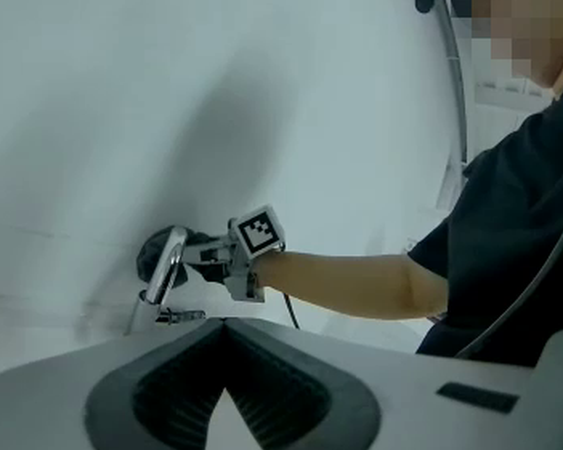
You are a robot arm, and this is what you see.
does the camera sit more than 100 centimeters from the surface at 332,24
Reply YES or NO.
NO
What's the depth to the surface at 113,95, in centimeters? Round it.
28 centimeters
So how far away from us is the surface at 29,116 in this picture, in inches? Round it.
8 inches
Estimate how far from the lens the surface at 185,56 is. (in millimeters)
339 millimeters
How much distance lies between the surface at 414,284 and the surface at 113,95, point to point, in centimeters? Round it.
56 centimeters
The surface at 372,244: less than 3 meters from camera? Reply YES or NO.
YES
